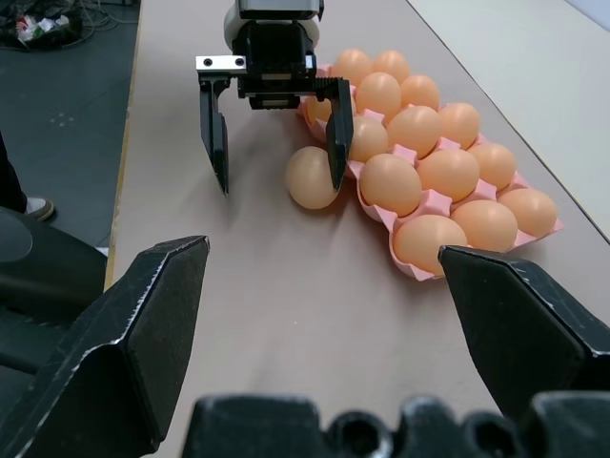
[request] Pixel column 415, row 119 — depth? [centimeters]
[reply] 28.9cm.
[request] Using depth, how far is pixel column 370, row 298 from pixel column 372, row 89? [centimeters]
[reply] 17.9cm.
[request] how much further is pixel column 223, row 226 than pixel column 156, row 311 from the cam
[centimeters]
[reply] 18.9cm.
